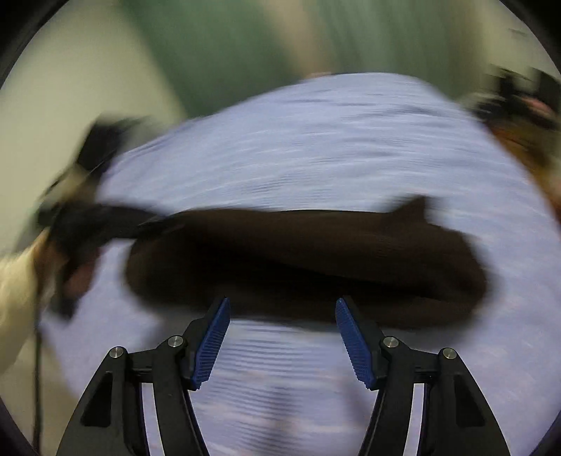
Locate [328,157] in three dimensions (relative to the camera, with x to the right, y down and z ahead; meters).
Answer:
(0.106, -0.183, 0.449)

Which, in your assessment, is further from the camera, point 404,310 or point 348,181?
point 348,181

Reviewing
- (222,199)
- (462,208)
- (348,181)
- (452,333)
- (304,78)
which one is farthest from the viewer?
(304,78)

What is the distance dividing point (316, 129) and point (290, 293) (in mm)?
511

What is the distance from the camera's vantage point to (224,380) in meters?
0.227

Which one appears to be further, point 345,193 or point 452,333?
point 345,193

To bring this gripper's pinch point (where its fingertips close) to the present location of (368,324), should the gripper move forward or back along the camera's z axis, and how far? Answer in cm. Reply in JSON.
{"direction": "back", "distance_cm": 3.5}

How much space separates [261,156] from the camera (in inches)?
21.77

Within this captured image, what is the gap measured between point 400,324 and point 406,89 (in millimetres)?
991

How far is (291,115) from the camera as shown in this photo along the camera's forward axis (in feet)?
2.368

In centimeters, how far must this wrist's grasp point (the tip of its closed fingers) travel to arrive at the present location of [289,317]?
12.5

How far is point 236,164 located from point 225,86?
1961 mm

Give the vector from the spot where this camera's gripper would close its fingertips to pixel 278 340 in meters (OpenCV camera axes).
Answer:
(-0.003, 0.082, 0.108)

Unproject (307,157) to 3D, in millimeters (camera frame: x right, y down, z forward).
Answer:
(62, -192, 475)

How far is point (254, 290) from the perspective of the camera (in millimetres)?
261

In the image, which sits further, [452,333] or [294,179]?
[294,179]

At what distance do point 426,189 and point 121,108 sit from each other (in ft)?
7.979

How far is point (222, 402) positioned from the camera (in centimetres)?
20.8

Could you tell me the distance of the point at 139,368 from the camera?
0.065 meters

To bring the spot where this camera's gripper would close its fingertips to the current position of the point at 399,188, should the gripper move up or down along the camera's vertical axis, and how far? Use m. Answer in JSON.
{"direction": "up", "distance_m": 0.125}

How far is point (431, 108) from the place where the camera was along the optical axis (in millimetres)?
495

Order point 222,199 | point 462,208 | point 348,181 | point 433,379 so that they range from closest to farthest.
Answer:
1. point 433,379
2. point 462,208
3. point 348,181
4. point 222,199

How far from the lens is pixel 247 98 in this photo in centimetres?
194.1

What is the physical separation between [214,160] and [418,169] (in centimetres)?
60.0

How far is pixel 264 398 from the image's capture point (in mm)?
200

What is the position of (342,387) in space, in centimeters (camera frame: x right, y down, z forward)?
(6.5, 15.6, 18.3)

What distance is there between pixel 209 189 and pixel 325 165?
11.86 inches
